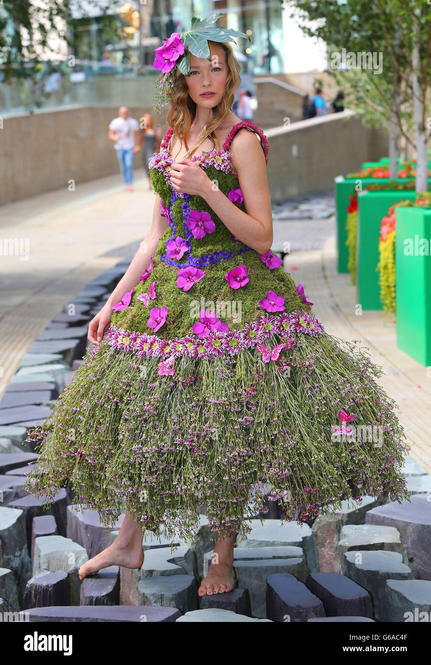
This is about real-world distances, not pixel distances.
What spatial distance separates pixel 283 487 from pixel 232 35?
1453mm

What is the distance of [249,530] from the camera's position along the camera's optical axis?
8.64ft

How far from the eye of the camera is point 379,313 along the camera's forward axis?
25.2 feet

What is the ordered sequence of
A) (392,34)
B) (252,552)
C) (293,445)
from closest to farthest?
(293,445) < (252,552) < (392,34)

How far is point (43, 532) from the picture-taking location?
3412 mm

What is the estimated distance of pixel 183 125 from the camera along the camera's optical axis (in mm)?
2822

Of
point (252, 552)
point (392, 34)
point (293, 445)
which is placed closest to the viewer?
point (293, 445)

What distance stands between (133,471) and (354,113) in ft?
57.8

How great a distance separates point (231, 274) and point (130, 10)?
1200cm

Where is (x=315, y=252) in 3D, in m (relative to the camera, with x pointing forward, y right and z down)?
(11.59, 1.38, -1.09)

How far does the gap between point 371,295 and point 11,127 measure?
14239 millimetres

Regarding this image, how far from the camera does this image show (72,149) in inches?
907

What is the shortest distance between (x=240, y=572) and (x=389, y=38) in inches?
267

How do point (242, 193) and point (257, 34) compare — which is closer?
point (242, 193)

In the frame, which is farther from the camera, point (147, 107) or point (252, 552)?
point (147, 107)

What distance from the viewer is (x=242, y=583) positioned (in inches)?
119

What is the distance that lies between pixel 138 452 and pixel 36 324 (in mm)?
5366

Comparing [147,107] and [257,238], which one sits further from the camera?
[147,107]

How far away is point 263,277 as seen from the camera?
2746mm

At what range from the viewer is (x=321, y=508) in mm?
2680

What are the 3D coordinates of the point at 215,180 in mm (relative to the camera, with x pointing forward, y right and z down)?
(2713, 0, -487)

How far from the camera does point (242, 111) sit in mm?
20719

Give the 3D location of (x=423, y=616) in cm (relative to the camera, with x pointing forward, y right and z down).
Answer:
(267, 66, 90)
